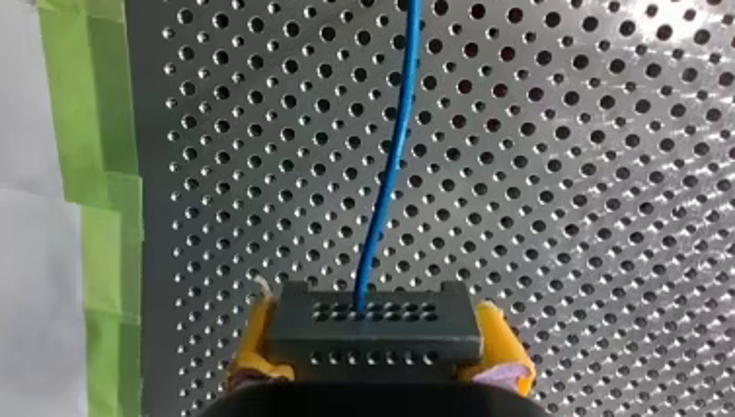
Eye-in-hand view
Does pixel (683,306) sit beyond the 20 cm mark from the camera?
Yes.
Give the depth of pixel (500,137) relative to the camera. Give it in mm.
347 mm, roughly.
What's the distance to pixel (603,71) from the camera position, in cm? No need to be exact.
33 cm, roughly.
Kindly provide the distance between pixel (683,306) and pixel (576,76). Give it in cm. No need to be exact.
My estimate is 17 cm.
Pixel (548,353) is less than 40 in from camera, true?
Yes.
